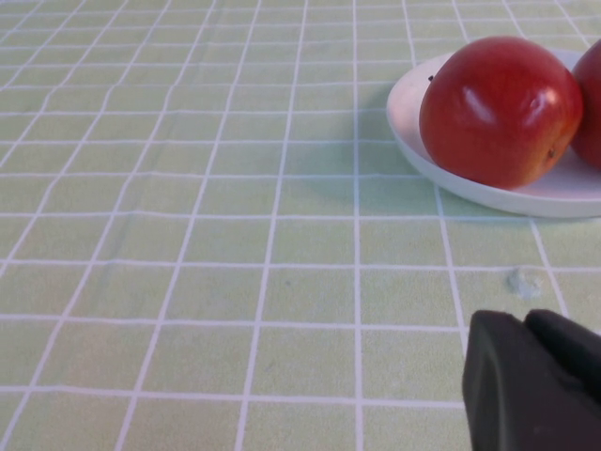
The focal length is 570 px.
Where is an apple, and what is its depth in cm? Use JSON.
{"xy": [501, 108], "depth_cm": 28.4}
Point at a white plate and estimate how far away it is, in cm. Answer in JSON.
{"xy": [568, 192], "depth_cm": 32.7}
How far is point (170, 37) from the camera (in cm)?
53.3
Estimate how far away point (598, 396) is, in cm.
7.9
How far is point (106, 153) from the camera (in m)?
0.393
